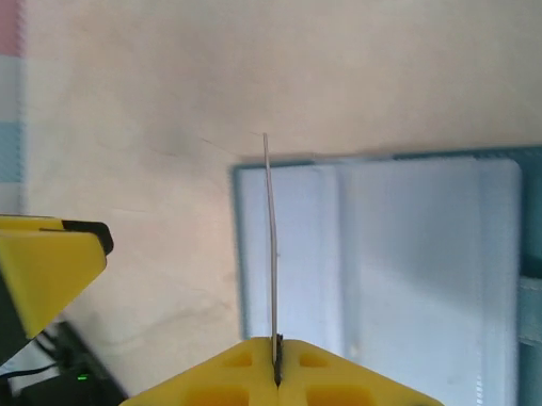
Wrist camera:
Compared with point (163, 68), point (72, 162) is farther from the lens by 0.135 m.
In camera coordinates, point (193, 90) has a depth of 0.267 m.
Straight-line distance, point (291, 42) to point (410, 405): 0.182 m.
The camera sees point (266, 325) at a depth of 0.224 m.
